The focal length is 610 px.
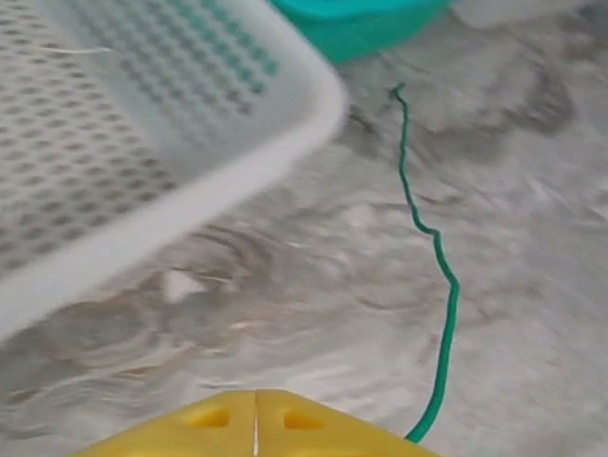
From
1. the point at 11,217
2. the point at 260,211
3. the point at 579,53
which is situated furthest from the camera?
the point at 579,53

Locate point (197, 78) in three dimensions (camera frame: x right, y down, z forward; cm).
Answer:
(-5.9, -8.3, 33.0)

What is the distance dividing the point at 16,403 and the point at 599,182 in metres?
0.467

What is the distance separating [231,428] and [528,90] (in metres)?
0.547

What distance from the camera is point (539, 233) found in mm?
456

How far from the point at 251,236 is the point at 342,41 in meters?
0.153

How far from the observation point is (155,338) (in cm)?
29.9

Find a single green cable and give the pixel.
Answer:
(454, 288)

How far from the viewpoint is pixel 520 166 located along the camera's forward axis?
493mm

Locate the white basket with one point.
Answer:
(208, 172)

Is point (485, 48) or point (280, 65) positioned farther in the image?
point (485, 48)

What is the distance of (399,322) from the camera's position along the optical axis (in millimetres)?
364

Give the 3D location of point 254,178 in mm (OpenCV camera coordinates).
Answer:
(-20, -20, 239)

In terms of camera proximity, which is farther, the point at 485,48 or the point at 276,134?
the point at 485,48

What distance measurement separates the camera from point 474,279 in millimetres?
406

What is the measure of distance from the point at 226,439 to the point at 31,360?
0.228 metres

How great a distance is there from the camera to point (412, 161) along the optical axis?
44.5cm

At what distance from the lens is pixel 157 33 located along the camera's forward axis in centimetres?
33.6

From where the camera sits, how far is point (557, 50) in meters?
0.623
